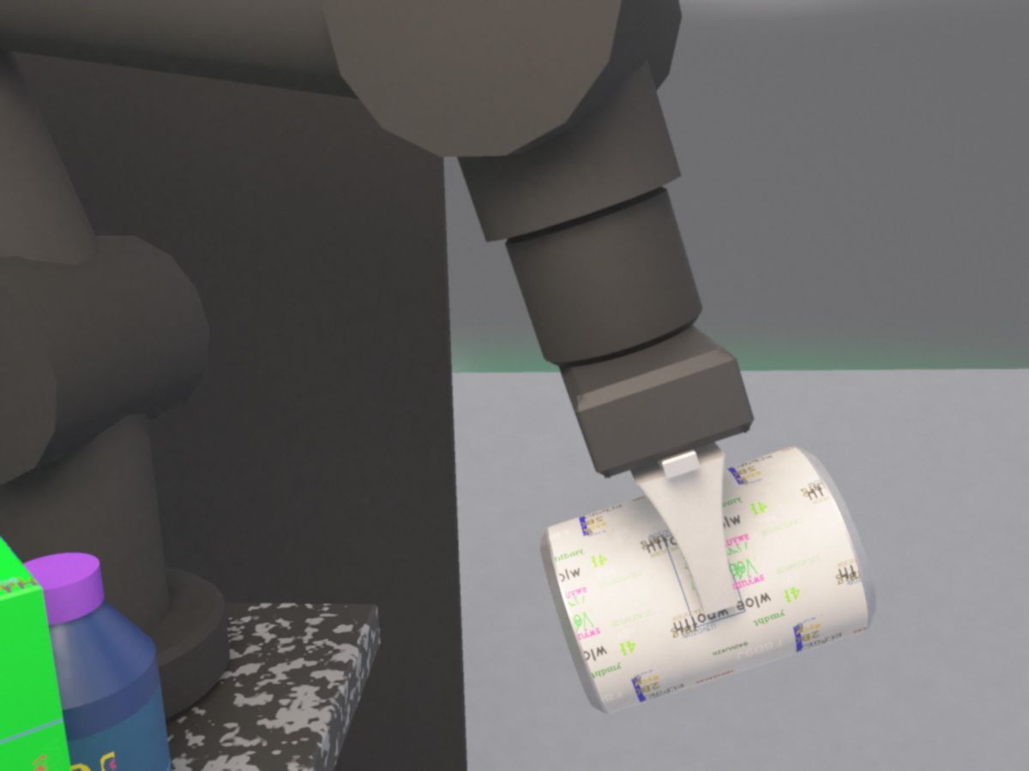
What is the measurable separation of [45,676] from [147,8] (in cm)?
23.0

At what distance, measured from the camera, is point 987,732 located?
200.0cm

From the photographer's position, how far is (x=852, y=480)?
339.3 centimetres

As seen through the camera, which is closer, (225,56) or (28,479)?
(225,56)

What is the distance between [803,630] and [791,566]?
0.026 metres

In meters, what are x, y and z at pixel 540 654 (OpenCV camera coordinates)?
(0.062, 0.636, 2.326)

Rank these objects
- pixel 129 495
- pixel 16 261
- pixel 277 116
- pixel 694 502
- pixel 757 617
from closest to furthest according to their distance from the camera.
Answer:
1. pixel 694 502
2. pixel 757 617
3. pixel 16 261
4. pixel 129 495
5. pixel 277 116

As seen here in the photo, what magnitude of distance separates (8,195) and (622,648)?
0.313 m

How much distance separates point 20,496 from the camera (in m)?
0.435

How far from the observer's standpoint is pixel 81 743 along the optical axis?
332 mm

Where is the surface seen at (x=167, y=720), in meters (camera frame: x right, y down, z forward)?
(-0.162, 0.157, 0.461)

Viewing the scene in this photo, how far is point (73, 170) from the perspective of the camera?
80.6 cm

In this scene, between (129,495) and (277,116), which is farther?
(277,116)

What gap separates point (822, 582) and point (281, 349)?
58.7 centimetres

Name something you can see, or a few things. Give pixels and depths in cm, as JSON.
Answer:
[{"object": "can", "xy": [655, 602], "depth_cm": 34.7}]

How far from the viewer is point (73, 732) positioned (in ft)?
1.081

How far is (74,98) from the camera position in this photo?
0.791 metres

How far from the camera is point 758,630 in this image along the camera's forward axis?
349 millimetres
